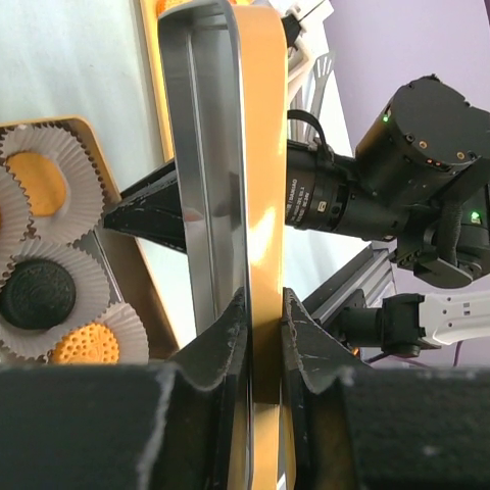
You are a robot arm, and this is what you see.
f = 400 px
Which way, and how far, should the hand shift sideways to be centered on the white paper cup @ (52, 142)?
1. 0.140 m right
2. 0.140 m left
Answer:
2.
